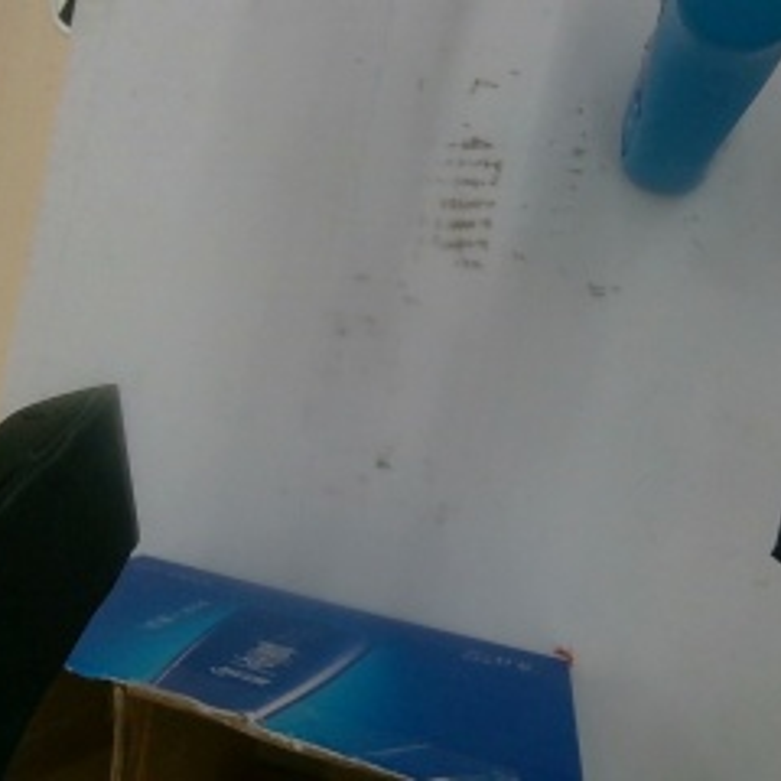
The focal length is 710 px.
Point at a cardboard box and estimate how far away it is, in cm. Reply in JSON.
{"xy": [284, 688], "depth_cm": 25.8}
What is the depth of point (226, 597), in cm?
35.3
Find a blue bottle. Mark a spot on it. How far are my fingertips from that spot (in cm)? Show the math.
Where the fingertips would meet: pixel (448, 431), depth ≈ 11.2 cm
Blue bottle: pixel (720, 40), depth ≈ 22.3 cm
Ahead = object depth - fingertip depth = 22.3 - 11.2 = 11.1 cm
Right of the fingertips ≈ 9.8 cm
Down from the fingertips ≈ -11.8 cm
Distance = √(ahead² + right² + down²) = √(11.1² + 9.8² + (-11.8)²) = 18.9 cm
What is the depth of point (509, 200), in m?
0.38
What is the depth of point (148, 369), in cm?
41.3
